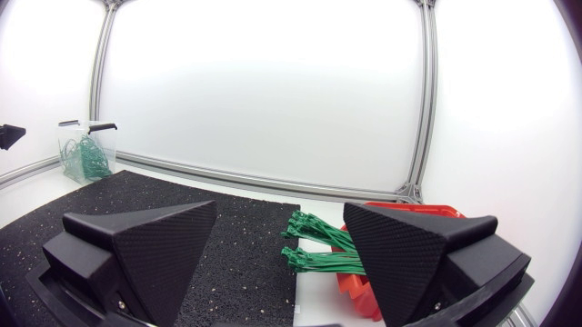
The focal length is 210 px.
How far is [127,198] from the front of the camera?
39.8cm

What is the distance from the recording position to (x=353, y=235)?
0.294ft

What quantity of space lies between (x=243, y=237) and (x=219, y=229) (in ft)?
0.170

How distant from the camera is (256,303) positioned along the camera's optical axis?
0.212 metres

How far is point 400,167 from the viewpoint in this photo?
60.4 cm

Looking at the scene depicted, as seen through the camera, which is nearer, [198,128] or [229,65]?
[229,65]

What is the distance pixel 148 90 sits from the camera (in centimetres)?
63.6

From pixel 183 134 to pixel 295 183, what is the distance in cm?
41.3

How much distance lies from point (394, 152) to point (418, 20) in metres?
0.486

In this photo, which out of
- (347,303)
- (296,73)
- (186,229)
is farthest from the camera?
(296,73)

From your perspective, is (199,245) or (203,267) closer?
(199,245)

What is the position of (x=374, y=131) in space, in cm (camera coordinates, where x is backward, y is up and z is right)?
(-59.3, 6.8, 28.3)

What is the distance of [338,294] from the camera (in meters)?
0.248

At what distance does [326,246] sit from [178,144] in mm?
581

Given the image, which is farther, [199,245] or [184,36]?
[184,36]

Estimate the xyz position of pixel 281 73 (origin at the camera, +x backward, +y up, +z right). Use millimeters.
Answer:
(-587, 240, -3)

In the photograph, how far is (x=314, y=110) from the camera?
60.1cm

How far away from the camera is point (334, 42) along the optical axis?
1.807ft

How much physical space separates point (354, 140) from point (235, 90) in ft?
1.295

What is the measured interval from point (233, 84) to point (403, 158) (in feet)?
1.954

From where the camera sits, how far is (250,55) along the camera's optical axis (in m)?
0.583

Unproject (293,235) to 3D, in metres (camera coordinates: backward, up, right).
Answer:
(-0.270, -0.114, 0.015)

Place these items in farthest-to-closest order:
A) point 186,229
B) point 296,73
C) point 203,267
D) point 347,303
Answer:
point 296,73 > point 203,267 > point 347,303 > point 186,229
